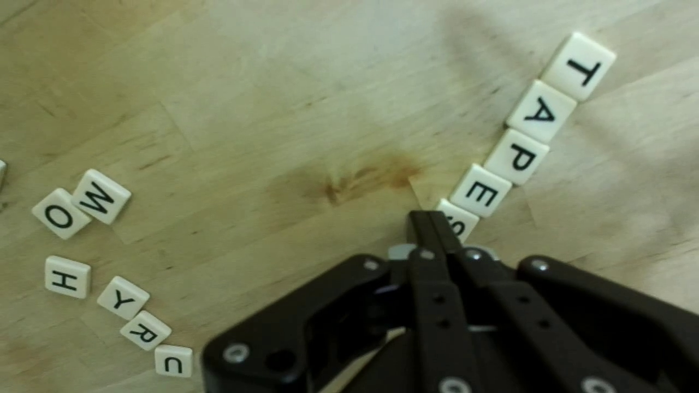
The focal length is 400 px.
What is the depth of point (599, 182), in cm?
16.5
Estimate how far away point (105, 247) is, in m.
0.186
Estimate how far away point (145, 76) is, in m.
0.151
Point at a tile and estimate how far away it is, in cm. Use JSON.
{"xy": [581, 63], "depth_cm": 14.3}
